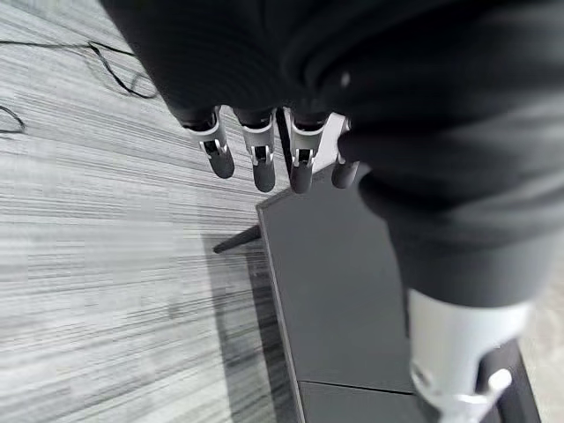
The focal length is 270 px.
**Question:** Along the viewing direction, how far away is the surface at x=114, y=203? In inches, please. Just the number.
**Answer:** 24.3

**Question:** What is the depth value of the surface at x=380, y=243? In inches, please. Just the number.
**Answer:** 17.2

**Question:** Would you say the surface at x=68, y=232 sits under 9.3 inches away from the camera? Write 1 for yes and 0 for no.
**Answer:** 0

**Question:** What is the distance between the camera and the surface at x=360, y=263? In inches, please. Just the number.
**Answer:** 18.1

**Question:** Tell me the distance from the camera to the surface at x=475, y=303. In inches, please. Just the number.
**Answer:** 2.7

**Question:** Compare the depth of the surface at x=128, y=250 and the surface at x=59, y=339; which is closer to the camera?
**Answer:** surface at x=59, y=339

